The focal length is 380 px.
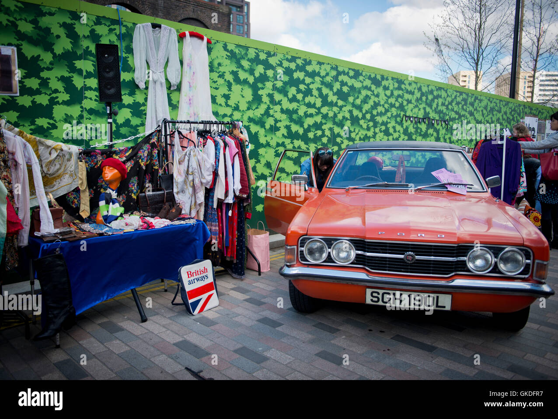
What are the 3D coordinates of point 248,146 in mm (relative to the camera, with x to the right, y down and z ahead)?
(-461, -961, 5783)

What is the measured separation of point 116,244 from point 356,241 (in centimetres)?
241

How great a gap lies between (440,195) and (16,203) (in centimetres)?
435

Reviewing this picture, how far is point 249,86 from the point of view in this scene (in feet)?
24.7

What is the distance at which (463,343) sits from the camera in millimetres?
3504

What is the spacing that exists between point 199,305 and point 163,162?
2.07 metres

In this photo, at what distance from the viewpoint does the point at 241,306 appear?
4424 millimetres

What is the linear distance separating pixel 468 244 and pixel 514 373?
1053 millimetres

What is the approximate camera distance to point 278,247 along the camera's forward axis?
293 inches

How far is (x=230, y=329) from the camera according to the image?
150 inches

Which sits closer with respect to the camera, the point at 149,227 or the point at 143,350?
the point at 143,350

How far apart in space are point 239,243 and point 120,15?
12.8 feet

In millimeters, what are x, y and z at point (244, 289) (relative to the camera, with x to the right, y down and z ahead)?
(-458, 1054, 5030)

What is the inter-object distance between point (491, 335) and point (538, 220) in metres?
4.89

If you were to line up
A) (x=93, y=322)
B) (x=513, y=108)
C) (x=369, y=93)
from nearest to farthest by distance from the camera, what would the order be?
1. (x=93, y=322)
2. (x=369, y=93)
3. (x=513, y=108)

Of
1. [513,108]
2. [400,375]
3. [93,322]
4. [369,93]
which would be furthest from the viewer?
[513,108]

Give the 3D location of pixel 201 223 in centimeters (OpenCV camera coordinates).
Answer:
(-94, 17, 465)

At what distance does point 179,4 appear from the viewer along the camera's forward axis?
2497 centimetres

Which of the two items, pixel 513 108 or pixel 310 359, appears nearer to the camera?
pixel 310 359

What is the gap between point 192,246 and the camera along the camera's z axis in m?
4.62

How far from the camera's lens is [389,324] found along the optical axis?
3.92 meters

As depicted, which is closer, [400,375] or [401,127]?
[400,375]

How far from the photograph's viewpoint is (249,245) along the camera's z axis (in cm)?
576
